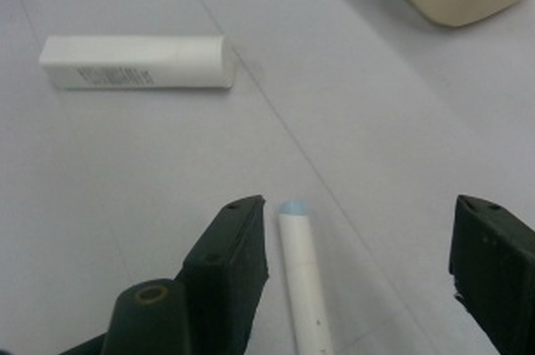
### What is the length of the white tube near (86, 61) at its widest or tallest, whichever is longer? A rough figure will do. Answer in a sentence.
My estimate is 90 mm.

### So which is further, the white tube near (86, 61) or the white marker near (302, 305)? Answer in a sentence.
It's the white tube.

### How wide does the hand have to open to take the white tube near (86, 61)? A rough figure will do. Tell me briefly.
23 mm wide.

